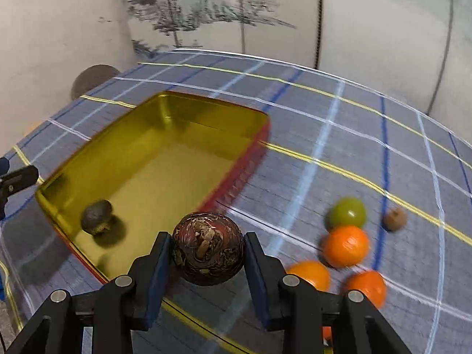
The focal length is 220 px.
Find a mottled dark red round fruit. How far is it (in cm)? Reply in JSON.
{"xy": [207, 247], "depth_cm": 10.1}
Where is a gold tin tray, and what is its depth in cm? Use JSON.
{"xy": [135, 132], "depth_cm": 30.6}
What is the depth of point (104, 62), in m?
1.469
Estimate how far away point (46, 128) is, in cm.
41.0
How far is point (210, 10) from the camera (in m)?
0.994
